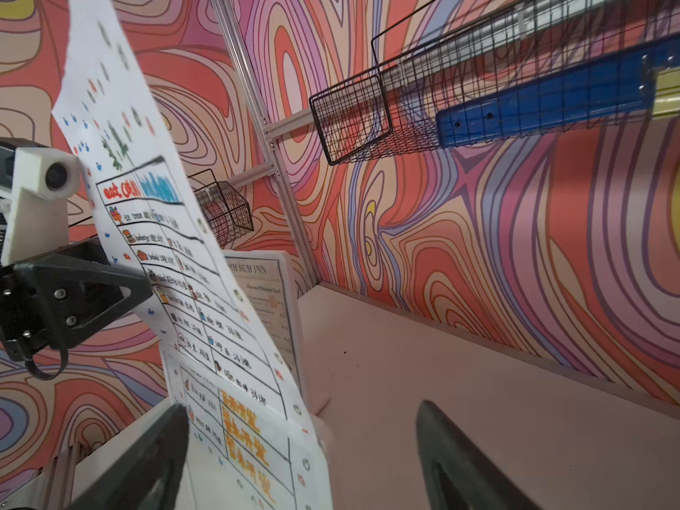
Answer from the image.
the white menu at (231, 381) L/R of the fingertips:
left
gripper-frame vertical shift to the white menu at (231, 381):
7 cm down
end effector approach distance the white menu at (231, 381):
8 cm
